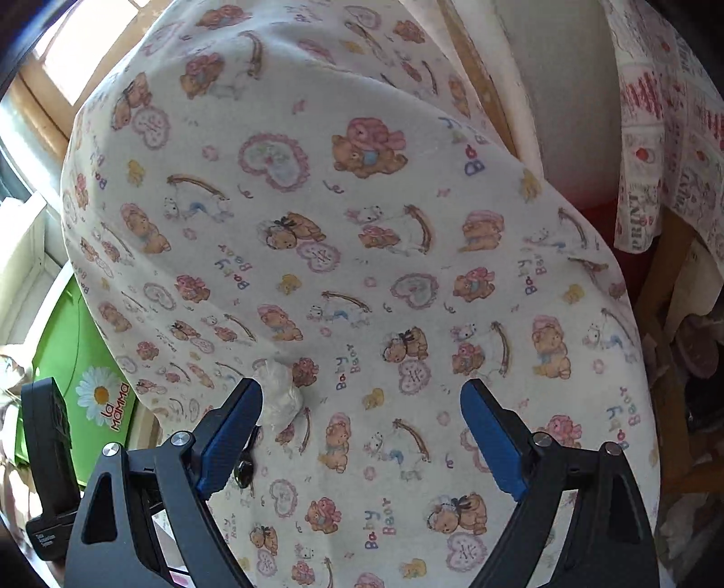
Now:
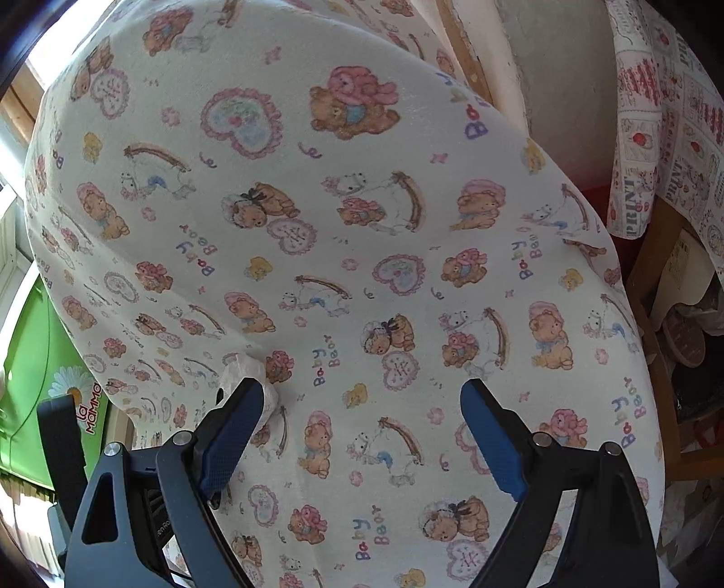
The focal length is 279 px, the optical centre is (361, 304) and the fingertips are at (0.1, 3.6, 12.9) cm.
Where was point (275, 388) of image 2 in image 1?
[300, 391]
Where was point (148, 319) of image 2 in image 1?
[183, 325]
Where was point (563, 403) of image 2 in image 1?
[560, 409]
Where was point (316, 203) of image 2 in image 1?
[339, 230]
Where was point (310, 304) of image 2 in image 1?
[334, 316]
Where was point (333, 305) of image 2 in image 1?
[355, 317]
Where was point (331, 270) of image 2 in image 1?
[354, 286]
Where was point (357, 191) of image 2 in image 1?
[374, 220]
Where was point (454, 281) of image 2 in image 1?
[465, 296]
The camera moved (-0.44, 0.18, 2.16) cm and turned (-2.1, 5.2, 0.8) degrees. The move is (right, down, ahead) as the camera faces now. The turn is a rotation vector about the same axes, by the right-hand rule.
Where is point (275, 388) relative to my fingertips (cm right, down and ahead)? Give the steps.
Same point in image 1: (300, 391)
Lens distortion: small
Corrected for the turn = (300, 391) rotated by (2.1, -5.2, -0.8) degrees = (275, 383)
Shift in y = 383 − 388 = -5 px, too small to triangulate
Depth ≈ 21.5 cm
Right of the camera ≈ -7.1 cm
Down from the camera ≈ 6.9 cm
From the fingertips = (right, down, depth) − fingertips = (-7.1, 6.9, 21.5) − (0.1, 3.6, 12.9) = (-7.2, 3.3, 8.6) cm
Between the fingers? no
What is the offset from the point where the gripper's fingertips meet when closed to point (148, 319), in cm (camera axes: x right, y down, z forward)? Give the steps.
Same point in image 1: (183, 325)
Lens distortion: too large to triangulate
Depth ≈ 18.7 cm
Right of the camera ≈ -18.3 cm
Down from the camera ≈ 1.2 cm
From the fingertips = (right, down, depth) − fingertips = (-18.3, 1.2, 18.7) − (0.1, 3.6, 12.9) = (-18.4, -2.4, 5.8) cm
Between the fingers? no
